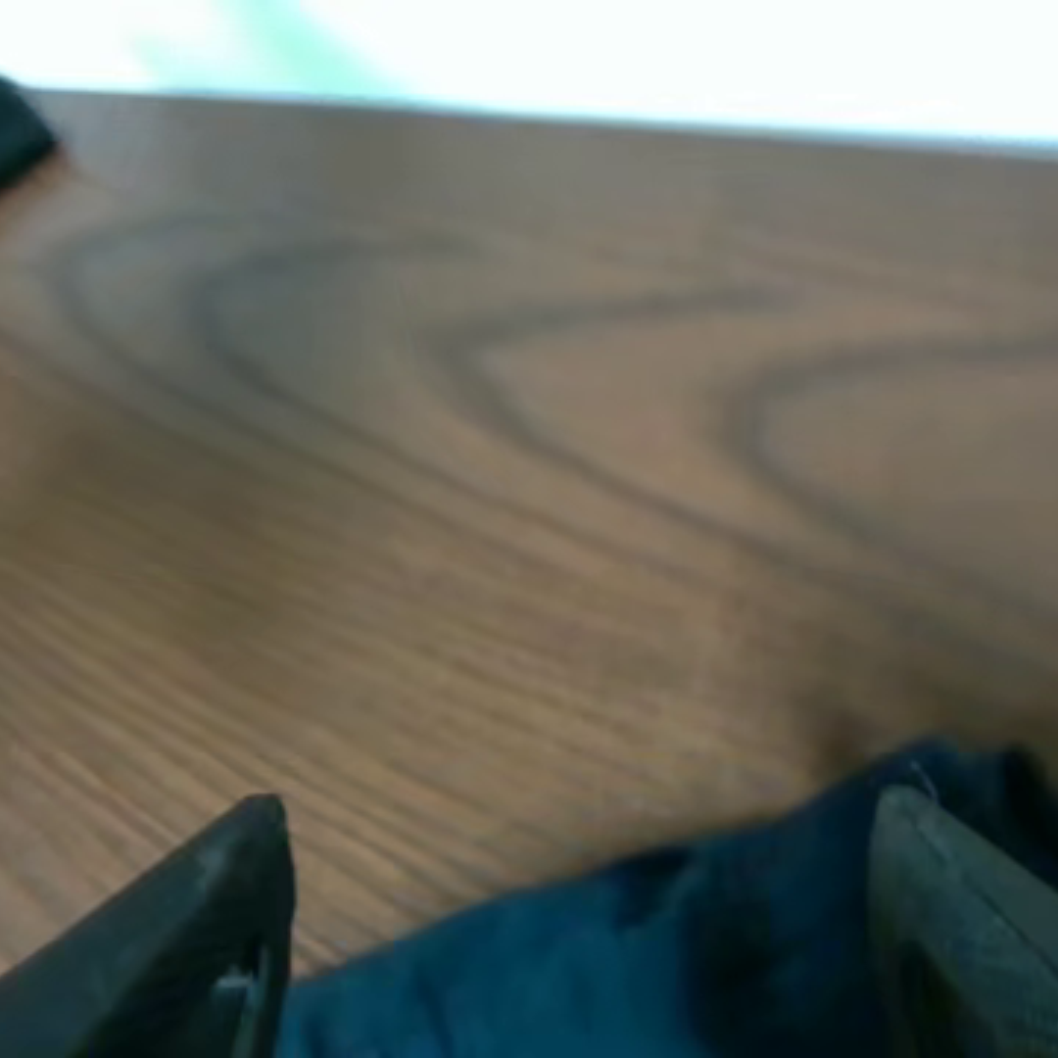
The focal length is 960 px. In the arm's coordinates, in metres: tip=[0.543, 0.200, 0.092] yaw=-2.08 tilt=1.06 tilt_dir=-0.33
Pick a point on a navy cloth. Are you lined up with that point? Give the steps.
Navy cloth: at (683, 956)
Spot straight below the gripper: (700, 980)
Error right in the image ~ -0.003 m
Error up in the image ~ 0.004 m
Image right, in the arm's axes = (cos(yaw), sin(yaw)) = (cos(-2.08), sin(-2.08)) = (-0.487, -0.873)
Image up, in the arm's axes = (-sin(yaw), cos(yaw)) = (0.873, -0.487)
Move = error right * image right + error up * image up = -0.003 * (-0.487, -0.873) + 0.004 * (0.873, -0.487) = (0.005, 0.001) m
Goal = tip + move = (0.543, 0.200) + (0.005, 0.001) = (0.548, 0.201) m
Length of the move = sqrt(0.005**2 + 0.001**2) = 0.005 m
Lined up (within 0.02 m)? 0.005 < 0.02, so yes
